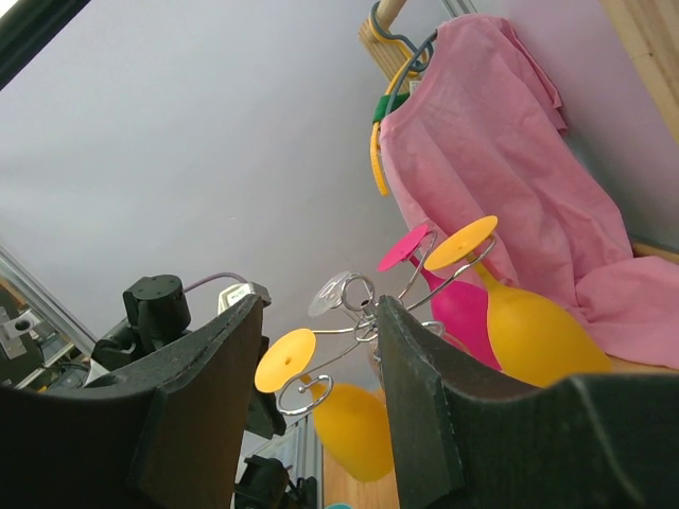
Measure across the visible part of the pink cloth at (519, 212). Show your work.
Actual span ≈ 47.4 cm
Edge pixels: (425, 75), (619, 356)
Span in the image = √((619 − 425)² + (356 − 75)²) = 341 px
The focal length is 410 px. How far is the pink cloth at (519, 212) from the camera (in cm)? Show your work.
Depth = focal length × actual span / span in the image = 410 × 47.4 / 341 = 57.0 cm
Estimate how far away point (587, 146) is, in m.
0.713
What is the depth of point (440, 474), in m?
0.065
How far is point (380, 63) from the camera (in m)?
0.673
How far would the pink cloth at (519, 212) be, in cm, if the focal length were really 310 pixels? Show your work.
Depth = focal length × actual span / span in the image = 310 × 47.4 / 341 = 43.1 cm
